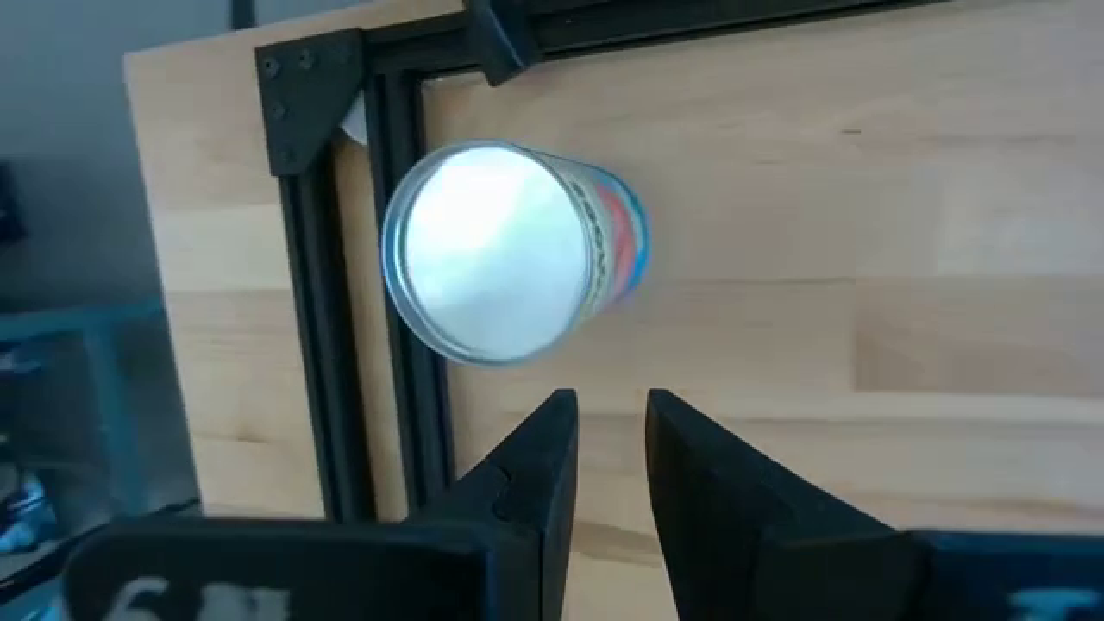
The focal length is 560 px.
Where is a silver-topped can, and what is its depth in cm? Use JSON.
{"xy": [514, 242], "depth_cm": 16.5}
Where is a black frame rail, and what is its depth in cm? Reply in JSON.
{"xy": [492, 40], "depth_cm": 22.7}
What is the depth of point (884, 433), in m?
0.232
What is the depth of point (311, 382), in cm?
29.6
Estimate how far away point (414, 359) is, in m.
0.283
